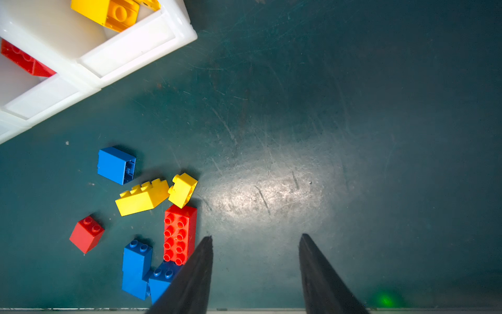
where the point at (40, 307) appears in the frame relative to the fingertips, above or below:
below
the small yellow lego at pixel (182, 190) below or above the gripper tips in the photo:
above
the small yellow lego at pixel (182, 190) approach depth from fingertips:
0.100 meters
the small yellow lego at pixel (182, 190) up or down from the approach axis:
down
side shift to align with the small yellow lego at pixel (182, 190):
left by 0.078 meters
